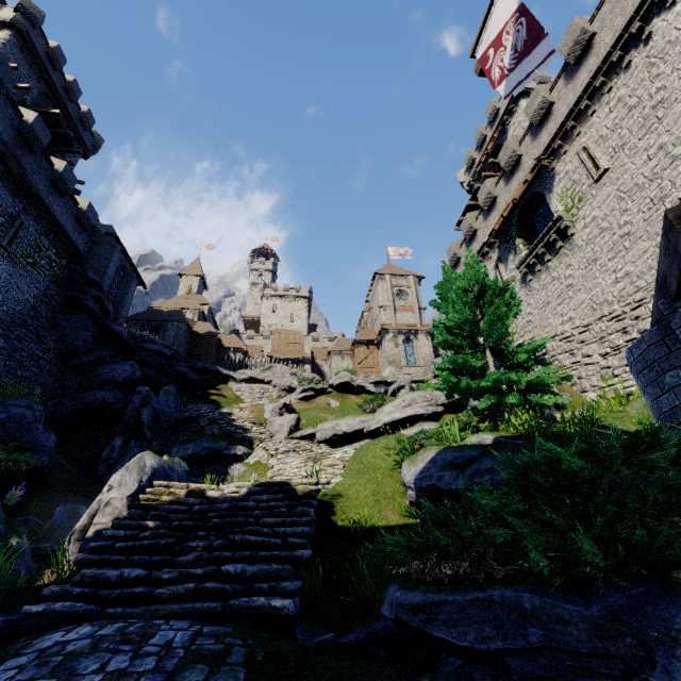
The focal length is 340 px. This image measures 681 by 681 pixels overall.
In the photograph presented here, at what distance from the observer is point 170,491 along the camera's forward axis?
786cm

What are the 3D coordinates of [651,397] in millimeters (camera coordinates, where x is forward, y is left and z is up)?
(4406, -4028, -737)

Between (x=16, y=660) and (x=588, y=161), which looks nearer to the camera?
(x=16, y=660)

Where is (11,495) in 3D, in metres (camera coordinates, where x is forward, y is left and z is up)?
(11.48, 11.10, -5.22)

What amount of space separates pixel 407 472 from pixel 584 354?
42.2 ft

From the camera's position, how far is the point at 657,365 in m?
4.21

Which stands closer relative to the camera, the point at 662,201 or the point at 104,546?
the point at 104,546

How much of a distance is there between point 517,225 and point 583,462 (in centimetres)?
2377

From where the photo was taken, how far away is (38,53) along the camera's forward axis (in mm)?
27531

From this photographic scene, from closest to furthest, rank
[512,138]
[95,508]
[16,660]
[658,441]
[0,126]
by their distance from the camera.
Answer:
[658,441]
[16,660]
[95,508]
[0,126]
[512,138]

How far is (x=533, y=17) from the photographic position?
518 cm

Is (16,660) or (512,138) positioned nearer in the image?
(16,660)

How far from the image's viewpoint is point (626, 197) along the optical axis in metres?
15.0

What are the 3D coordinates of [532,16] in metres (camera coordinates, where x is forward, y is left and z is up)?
(5.21, -2.94, 4.95)

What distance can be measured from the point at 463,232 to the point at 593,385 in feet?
54.6

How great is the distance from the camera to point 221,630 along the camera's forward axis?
13.3 ft

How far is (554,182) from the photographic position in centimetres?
1920

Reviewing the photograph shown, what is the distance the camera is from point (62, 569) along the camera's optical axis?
6438 millimetres

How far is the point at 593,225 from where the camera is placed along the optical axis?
654 inches

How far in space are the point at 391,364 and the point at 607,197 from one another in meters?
27.2

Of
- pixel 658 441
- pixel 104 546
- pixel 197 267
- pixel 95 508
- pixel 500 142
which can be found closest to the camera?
pixel 658 441

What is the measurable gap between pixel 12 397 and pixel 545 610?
20468 mm

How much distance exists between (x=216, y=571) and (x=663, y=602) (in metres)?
5.45
